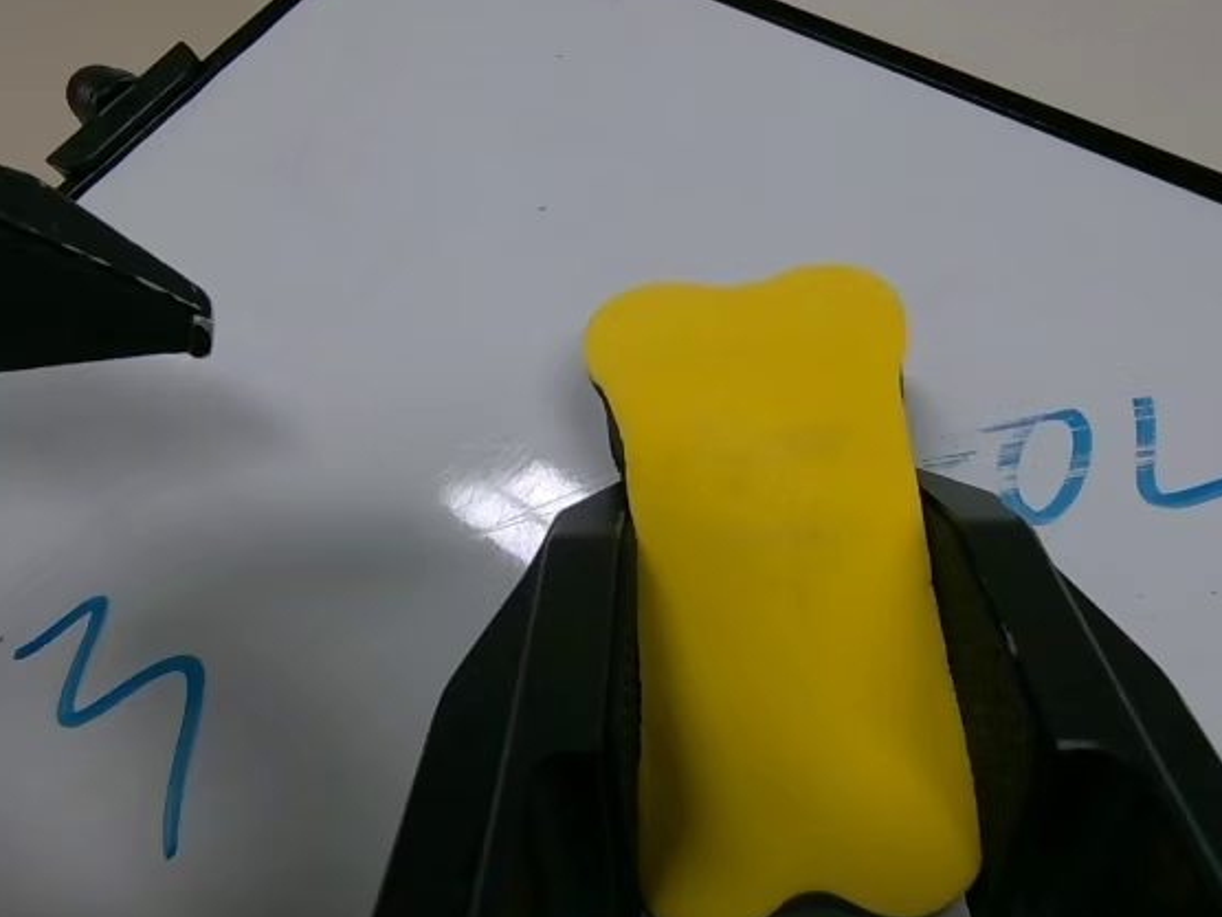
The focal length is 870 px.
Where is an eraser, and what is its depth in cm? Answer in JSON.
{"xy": [783, 608], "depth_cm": 8.5}
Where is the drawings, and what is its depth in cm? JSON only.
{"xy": [1148, 467], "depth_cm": 11.0}
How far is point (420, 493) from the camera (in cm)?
12.1
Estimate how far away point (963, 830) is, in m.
0.07
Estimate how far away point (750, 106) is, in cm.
13.9
